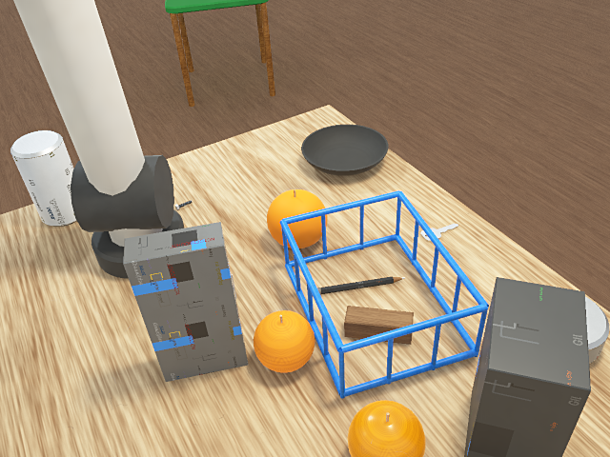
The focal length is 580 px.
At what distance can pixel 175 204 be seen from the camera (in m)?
0.85

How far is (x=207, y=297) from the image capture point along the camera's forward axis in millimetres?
544

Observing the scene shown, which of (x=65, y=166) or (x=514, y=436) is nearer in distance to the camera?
(x=514, y=436)

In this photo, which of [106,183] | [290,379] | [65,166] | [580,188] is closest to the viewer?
[290,379]

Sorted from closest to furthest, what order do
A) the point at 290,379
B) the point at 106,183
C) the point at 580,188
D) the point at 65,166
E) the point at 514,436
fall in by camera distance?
the point at 514,436 < the point at 290,379 < the point at 106,183 < the point at 65,166 < the point at 580,188

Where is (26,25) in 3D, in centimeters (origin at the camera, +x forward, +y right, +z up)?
(53.7, -25.8, 18.8)

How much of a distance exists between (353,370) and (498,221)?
4.836 ft

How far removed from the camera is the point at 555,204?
1994 millimetres

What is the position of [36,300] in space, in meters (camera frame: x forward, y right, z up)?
(0.713, -0.329, -0.088)

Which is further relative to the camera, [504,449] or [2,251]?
[2,251]

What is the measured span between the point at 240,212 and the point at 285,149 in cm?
17.0

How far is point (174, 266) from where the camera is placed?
512 mm

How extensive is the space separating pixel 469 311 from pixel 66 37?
18.03 inches

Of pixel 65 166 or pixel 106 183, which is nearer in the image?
pixel 106 183

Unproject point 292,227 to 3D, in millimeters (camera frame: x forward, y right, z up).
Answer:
(710, -16, 2)

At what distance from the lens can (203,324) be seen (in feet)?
1.85

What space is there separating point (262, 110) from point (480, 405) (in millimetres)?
2314

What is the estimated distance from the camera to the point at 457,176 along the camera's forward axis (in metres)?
2.15

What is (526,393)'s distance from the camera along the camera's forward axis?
1.344 feet

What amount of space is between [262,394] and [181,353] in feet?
0.30

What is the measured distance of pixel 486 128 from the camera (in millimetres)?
2399

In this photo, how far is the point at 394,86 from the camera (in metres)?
2.73

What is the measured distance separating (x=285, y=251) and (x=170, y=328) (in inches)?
7.71
